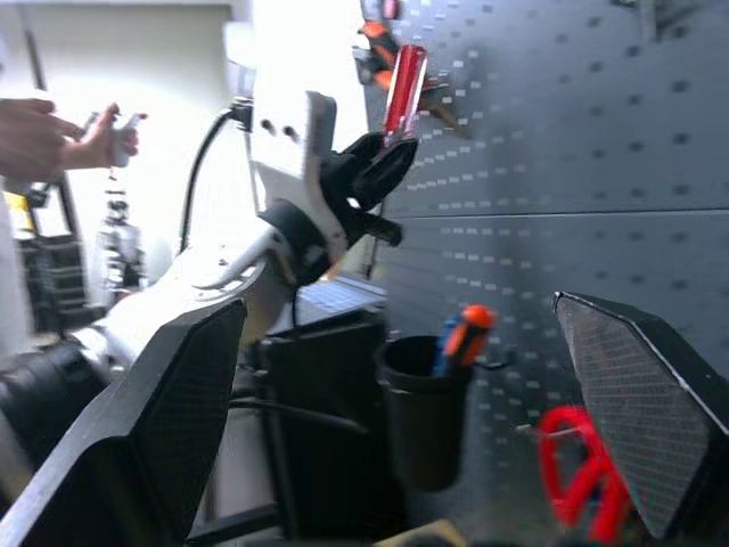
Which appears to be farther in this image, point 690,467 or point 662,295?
point 662,295

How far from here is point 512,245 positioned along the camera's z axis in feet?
1.138

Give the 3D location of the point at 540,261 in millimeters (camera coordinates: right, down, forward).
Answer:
(129, -10, 318)

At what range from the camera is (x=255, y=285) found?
9.17 inches

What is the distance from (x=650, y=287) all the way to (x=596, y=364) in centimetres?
18.6

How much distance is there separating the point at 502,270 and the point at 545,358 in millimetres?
76

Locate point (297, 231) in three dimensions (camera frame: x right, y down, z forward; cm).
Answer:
(-3.5, -2.5, 25.6)

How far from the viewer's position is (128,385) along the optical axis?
0.068 m

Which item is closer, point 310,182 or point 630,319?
point 630,319

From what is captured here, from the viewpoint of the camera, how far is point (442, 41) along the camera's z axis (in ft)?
1.281

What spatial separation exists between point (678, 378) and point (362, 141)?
263mm

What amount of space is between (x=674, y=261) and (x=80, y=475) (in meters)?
0.258

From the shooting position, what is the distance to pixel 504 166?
34.0 cm

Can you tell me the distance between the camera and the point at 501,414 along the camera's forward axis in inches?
15.67

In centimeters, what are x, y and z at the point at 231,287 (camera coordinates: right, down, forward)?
(-6.5, 0.7, 22.9)

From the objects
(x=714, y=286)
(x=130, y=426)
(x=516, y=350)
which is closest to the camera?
(x=130, y=426)

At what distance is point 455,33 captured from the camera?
0.371 m

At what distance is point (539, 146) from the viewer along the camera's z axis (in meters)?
0.301

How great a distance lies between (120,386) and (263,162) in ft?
0.651

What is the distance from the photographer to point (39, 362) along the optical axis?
0.245m

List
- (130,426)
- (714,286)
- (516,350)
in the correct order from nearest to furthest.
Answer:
1. (130,426)
2. (714,286)
3. (516,350)

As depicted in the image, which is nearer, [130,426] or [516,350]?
[130,426]

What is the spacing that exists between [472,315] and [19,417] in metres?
0.288
